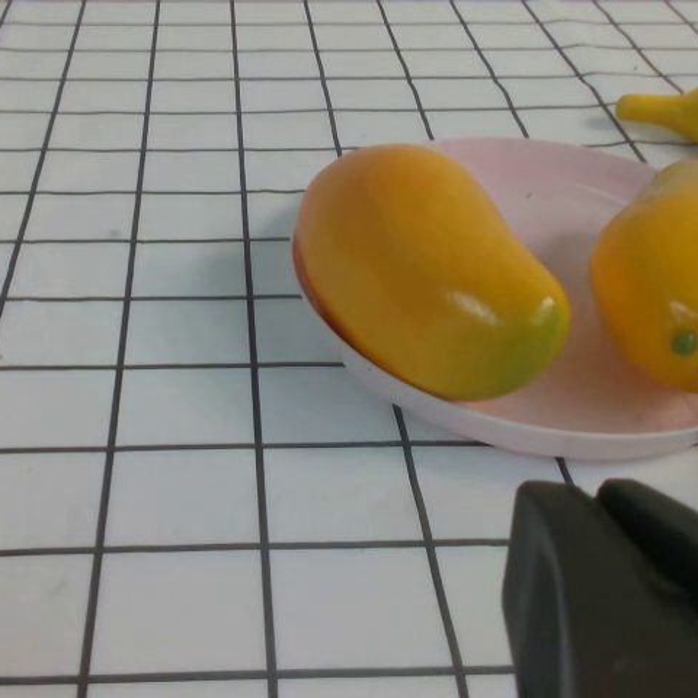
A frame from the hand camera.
Where, left or right, would the pink plate at column 591, row 407 be in a top-bottom flipped copy of the picture?
=> right
Which half of the photo should I crop off to keep the part of the pink plate at column 591, row 407, right or left?
=> left
